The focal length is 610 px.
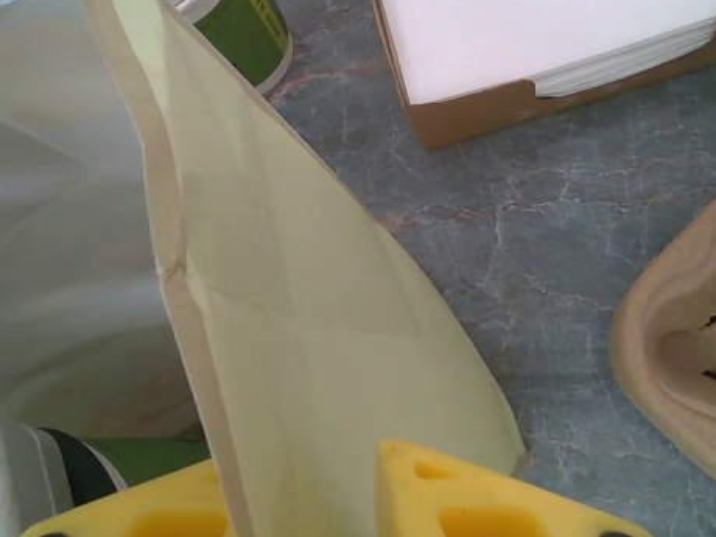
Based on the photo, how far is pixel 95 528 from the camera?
0.07m

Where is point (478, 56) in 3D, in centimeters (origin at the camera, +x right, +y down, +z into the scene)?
(5.8, -10.2, 29.2)

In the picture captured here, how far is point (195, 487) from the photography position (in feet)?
0.24

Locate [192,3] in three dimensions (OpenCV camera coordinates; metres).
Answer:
(-0.078, -0.124, 0.276)

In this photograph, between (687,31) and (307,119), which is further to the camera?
(307,119)

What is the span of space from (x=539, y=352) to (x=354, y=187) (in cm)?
13.5

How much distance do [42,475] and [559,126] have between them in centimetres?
29.7

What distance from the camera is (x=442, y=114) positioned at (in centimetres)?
30.4

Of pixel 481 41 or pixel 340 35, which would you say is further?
pixel 340 35

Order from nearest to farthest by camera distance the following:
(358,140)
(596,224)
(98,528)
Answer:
(98,528) < (596,224) < (358,140)

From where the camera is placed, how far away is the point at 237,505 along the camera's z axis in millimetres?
71

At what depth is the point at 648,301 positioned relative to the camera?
228 millimetres

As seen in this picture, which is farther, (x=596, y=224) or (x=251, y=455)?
(x=596, y=224)

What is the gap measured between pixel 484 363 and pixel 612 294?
7.0 cm

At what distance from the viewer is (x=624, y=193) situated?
1.013ft

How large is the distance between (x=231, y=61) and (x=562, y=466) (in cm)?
27.0

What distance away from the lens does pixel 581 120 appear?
12.66 inches

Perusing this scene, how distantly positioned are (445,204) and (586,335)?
3.84 inches

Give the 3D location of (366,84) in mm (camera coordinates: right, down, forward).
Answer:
(5, -111, 362)

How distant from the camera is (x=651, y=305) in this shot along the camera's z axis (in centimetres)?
22.8

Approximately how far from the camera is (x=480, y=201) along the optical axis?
0.33 meters

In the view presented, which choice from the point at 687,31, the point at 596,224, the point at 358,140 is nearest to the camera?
the point at 687,31
